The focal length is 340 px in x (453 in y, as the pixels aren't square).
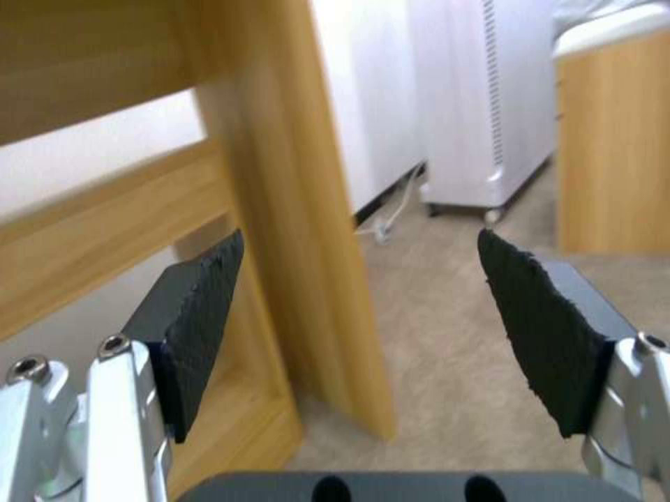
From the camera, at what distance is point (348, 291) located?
1.891ft

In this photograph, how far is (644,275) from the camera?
799 millimetres

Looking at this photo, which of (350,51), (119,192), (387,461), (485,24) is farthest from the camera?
(350,51)

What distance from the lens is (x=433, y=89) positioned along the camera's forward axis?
114.1 cm

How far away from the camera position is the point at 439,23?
3.460 feet

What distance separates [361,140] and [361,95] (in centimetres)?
15.2

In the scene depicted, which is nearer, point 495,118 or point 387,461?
point 387,461

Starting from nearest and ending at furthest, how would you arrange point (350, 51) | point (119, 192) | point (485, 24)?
point (119, 192) < point (485, 24) < point (350, 51)

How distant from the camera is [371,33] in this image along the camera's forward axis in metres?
1.586

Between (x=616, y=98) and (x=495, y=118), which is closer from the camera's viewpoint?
(x=616, y=98)

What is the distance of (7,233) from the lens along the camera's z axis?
1.260ft

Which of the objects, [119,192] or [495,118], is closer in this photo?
[119,192]

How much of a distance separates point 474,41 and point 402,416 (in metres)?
0.861

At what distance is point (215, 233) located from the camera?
1.950 feet

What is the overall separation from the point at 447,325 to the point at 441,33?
0.681 meters

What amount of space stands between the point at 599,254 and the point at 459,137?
0.473 metres

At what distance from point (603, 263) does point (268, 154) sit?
2.871 ft

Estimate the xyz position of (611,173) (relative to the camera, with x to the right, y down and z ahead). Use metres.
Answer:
(0.666, -0.133, 0.816)

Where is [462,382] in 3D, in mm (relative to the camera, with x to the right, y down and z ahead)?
(268, 217, 723)

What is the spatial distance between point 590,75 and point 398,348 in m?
0.658

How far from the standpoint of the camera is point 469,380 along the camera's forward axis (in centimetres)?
72.4

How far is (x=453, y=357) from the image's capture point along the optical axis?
0.785 m

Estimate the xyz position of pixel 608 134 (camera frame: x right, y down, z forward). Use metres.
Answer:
(0.640, -0.200, 0.795)
